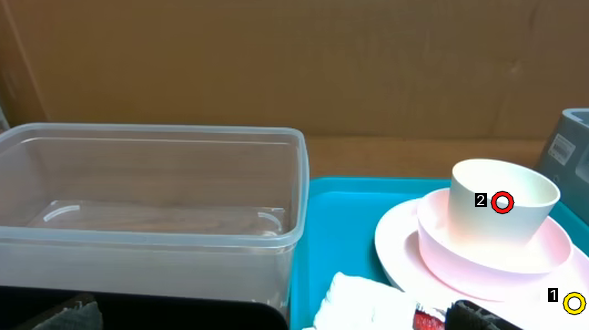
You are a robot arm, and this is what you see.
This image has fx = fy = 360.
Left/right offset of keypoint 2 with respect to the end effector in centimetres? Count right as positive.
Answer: 16.9
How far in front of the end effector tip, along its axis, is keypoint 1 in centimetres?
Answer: 14.5
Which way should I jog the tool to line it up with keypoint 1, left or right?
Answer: right
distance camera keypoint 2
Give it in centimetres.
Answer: 26.6
